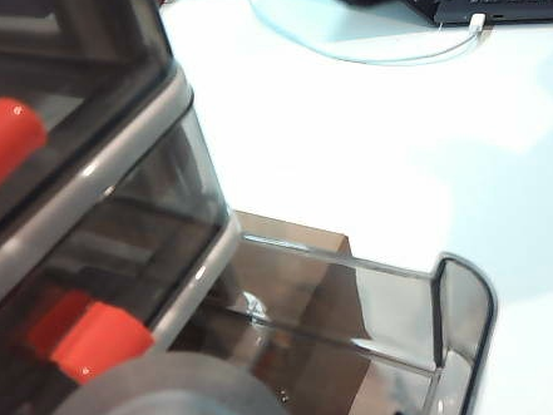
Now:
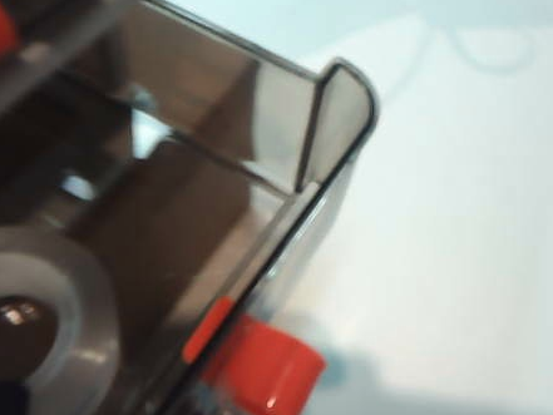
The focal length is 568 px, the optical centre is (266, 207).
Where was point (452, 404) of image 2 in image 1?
out of view
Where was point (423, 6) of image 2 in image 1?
[491, 122]
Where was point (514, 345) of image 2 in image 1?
out of view
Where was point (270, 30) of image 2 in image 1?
[352, 185]
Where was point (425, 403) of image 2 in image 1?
out of view
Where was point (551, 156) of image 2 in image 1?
out of view
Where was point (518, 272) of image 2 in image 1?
out of view
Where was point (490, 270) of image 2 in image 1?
out of view
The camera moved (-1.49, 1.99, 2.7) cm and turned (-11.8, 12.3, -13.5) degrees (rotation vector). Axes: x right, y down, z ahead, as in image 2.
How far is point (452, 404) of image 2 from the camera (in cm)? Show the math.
In image 1: out of view, so can't triangulate
Estimated depth ≈ 22.6 cm
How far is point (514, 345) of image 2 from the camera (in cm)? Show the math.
In image 1: out of view, so can't triangulate
Estimated depth ≈ 24.4 cm
